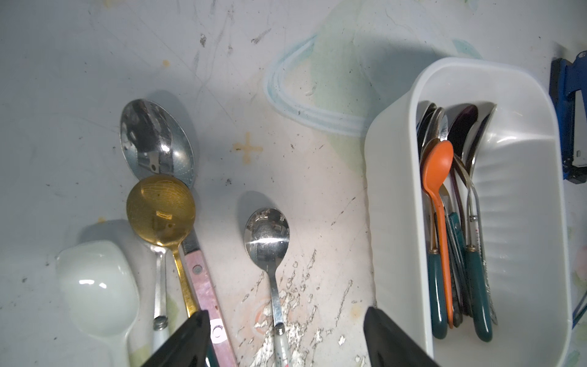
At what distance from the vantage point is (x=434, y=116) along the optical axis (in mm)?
185

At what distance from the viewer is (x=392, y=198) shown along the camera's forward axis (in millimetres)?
156

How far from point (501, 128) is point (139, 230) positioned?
0.327m

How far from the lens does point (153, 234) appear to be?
13.4 cm

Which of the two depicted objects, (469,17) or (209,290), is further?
(469,17)

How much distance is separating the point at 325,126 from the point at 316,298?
145 mm

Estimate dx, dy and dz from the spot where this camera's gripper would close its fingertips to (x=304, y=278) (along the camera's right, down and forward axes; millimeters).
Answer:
(15, 19, 86)

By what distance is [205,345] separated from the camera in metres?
0.087

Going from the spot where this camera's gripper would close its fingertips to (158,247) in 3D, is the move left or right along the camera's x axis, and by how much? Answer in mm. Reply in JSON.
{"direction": "left", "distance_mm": 86}

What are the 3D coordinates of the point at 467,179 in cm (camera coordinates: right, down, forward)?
(18.1, -1.4, 20.7)

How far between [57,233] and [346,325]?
0.232 meters

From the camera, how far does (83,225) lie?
0.453 ft

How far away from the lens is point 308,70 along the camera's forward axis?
0.185 m

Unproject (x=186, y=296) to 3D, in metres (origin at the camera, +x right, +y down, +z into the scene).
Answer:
(-0.070, 0.066, 0.143)

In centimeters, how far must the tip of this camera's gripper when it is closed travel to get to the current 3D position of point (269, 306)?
8.7

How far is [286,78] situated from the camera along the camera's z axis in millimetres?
180

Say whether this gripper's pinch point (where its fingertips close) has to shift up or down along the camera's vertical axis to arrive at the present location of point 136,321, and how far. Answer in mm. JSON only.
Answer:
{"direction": "down", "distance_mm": 34}

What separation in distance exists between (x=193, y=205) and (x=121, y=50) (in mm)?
116

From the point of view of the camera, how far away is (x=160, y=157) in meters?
0.133

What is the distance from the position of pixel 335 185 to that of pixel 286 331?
0.413 feet

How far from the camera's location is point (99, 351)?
139 millimetres

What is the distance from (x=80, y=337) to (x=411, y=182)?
238 millimetres

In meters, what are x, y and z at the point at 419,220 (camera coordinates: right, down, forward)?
(0.084, 0.016, 0.131)

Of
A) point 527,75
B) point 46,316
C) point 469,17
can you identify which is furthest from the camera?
point 469,17

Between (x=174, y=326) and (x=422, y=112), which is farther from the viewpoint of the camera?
(x=422, y=112)

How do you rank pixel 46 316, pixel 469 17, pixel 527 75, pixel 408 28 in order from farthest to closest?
pixel 469 17, pixel 408 28, pixel 527 75, pixel 46 316
